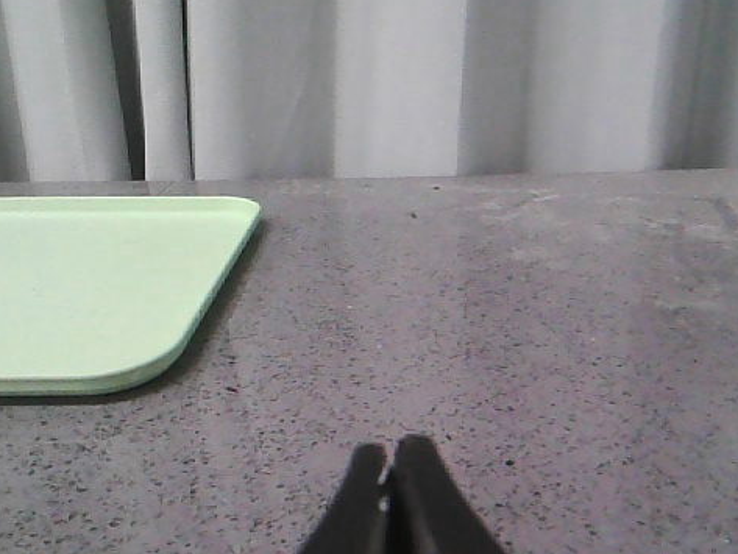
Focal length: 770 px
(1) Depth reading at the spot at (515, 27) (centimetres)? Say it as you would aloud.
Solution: Sixty-two centimetres.
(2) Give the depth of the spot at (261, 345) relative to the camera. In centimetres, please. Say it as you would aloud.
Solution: Thirty-seven centimetres.
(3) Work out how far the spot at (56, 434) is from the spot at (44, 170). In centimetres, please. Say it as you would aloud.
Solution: Forty-four centimetres.
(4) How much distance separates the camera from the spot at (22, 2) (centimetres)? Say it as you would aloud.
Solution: Sixty-two centimetres.
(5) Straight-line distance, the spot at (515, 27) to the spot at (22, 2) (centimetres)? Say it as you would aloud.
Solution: Thirty-nine centimetres.
